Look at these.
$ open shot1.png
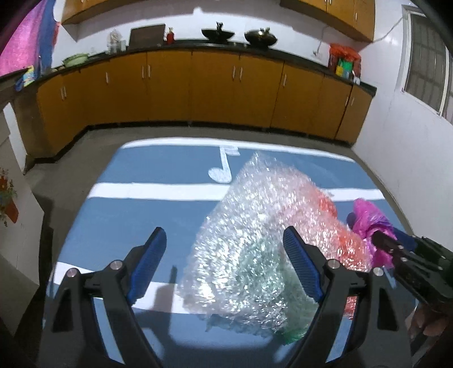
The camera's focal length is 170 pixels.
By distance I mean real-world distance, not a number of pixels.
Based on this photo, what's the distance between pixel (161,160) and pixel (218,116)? 129.0 centimeters
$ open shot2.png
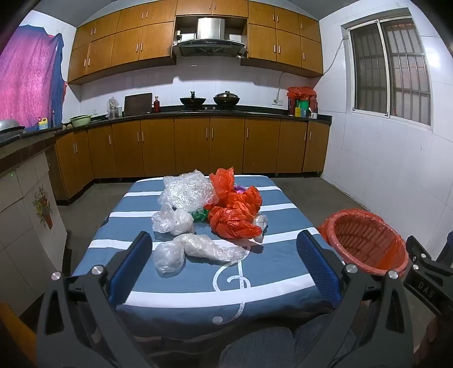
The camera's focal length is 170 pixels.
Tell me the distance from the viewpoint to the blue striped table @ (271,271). 27.1 centimeters
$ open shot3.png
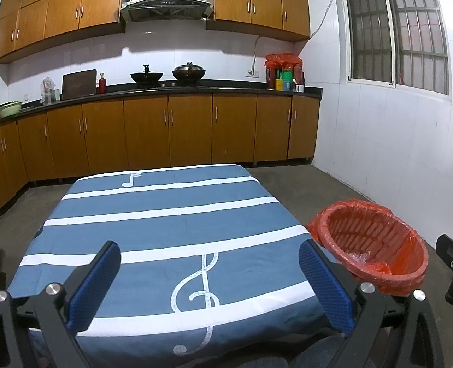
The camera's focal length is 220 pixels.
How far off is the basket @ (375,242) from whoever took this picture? 45.5 centimeters
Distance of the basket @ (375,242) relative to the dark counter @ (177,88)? 166.9 centimeters
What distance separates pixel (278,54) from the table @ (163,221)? 244.6 centimeters
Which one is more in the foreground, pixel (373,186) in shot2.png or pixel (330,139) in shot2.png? pixel (373,186) in shot2.png
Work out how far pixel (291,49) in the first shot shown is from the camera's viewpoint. 137.5 centimeters
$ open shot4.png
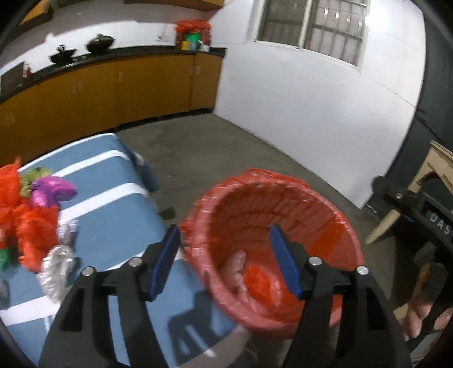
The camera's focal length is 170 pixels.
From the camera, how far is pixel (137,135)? 135.5 centimeters
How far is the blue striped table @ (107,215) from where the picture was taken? 20.0 centimeters
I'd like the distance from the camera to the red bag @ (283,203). 33.9 centimeters
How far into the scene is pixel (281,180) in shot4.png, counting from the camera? 31.9 centimeters
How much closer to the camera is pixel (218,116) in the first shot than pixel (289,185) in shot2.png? 44.5 centimeters
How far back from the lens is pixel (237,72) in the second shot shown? 195.9 centimeters
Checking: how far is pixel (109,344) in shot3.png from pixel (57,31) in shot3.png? 229.1 centimeters
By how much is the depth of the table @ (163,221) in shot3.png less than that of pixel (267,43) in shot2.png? 114.0 centimeters
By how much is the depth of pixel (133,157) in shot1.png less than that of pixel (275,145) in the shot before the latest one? 181.7 centimeters
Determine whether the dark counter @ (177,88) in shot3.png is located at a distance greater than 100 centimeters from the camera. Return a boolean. true
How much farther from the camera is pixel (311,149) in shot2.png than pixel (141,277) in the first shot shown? 187.7 centimeters
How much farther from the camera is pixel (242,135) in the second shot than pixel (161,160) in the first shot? 151.8 centimeters
